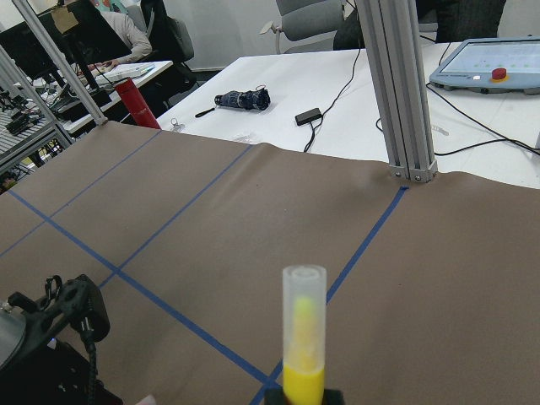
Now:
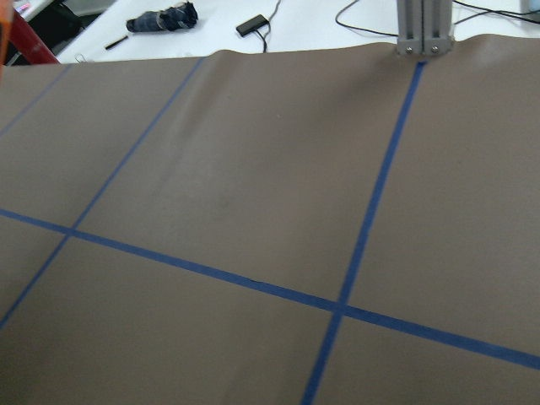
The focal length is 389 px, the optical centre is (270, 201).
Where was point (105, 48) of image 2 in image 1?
[195, 116]
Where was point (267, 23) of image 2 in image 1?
[321, 116]
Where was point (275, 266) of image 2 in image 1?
[238, 333]
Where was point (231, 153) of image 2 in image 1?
[241, 232]
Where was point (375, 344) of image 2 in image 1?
out of view
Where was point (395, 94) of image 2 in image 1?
[375, 210]
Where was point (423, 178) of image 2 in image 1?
[367, 288]
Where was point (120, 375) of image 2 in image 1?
[112, 388]
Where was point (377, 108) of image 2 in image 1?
[357, 219]
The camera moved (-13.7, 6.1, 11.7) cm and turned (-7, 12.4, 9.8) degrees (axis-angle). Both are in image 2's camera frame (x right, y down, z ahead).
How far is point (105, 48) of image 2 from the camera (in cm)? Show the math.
Match in image 1: (195, 116)
Lens distortion: small
Without the rotation = (195, 116) rotated by (7, -12.4, -9.8) degrees = (79, 80)
Shift in y = 80 - 48 = 32 px
Pixels from centre = 80 - 201 = -121 px
Depth = (focal length * move down - pixels from centre * move ahead) / shift = (389 * 6.1 - (-121) * 11.7) / 32 = (2372.9 - (-1415.7)) / 32 = 3788.6 / 32 = 118.4 cm
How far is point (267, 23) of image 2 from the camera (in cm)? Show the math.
Match in image 1: (321, 116)
Lens distortion: small
Without the rotation = (321, 116) rotated by (7, -12.4, -9.8) degrees = (217, 64)
Shift in x = 217 - 267 = -50 px
Pixels from centre = 217 - 270 = -53 px
Depth = (focal length * move right - pixels from centre * move ahead) / shift = (389 * (-13.7) - (-53) * 11.7) / (-50) = (-5329.3 - (-620.1)) / (-50) = -4709.2 / (-50) = 94.2 cm
